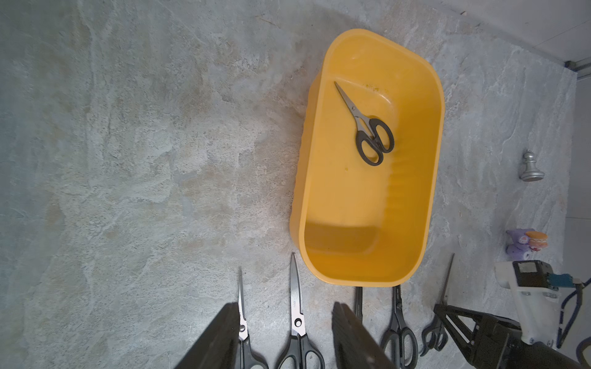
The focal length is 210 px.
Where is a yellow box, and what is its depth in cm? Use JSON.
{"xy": [362, 206], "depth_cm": 28.4}
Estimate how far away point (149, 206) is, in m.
0.208
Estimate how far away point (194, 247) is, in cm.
22.3
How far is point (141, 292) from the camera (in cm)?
20.8
